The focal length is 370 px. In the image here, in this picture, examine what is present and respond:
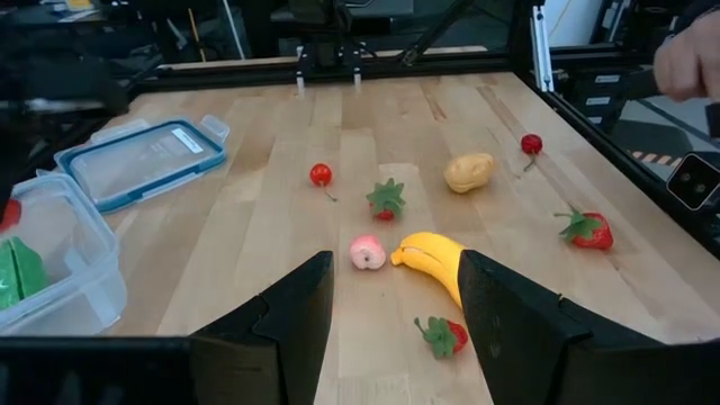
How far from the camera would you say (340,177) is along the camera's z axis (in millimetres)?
436

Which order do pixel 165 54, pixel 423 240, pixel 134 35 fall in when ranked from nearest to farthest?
pixel 423 240
pixel 165 54
pixel 134 35

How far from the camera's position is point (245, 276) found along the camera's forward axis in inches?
12.51

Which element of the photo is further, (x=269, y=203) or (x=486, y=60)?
(x=486, y=60)

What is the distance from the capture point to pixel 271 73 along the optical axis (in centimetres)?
70.3

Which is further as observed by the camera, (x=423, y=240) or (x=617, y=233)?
(x=617, y=233)

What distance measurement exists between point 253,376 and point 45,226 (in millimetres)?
422

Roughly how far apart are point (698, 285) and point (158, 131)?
2.143 ft

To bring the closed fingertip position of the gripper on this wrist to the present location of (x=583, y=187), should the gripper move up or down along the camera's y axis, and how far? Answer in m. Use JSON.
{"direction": "up", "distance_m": 0.040}

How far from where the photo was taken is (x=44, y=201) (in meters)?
0.337

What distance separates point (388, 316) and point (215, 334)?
231 millimetres

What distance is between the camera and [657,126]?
2.277 m

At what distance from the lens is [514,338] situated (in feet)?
0.244

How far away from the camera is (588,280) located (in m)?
0.298

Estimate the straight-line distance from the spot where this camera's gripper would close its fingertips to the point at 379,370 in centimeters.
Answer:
16.5

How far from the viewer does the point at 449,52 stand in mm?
759

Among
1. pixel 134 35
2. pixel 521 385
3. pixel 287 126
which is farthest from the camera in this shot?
pixel 134 35

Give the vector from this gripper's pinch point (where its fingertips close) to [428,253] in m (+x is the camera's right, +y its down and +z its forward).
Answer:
(0.042, 0.019, 0.185)

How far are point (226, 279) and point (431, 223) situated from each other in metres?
0.198

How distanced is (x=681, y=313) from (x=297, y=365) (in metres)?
0.326

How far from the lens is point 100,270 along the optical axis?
0.248m

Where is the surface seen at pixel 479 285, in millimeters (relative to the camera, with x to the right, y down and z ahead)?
(29, 19, 90)

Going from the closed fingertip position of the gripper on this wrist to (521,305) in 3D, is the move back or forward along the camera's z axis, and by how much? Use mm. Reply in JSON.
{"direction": "back", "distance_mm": 38}

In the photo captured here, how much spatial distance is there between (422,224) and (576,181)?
194mm

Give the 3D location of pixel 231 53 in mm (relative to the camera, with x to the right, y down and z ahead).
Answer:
(-358, -415, 982)

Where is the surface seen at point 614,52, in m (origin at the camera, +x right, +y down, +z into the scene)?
(0.487, -0.299, 0.698)

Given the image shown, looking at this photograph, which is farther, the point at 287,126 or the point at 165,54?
the point at 165,54
